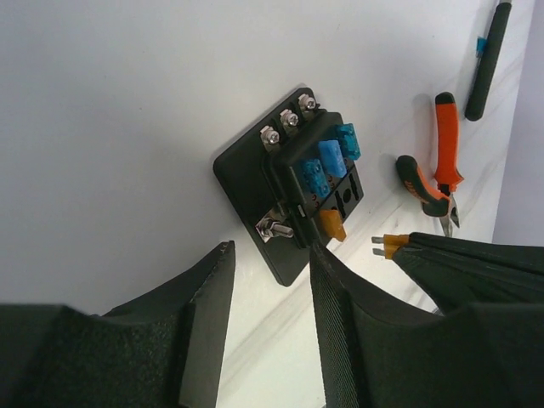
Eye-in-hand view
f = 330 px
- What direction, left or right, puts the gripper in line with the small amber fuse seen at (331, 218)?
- right
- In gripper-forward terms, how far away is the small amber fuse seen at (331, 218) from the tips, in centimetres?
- ~1.7 cm
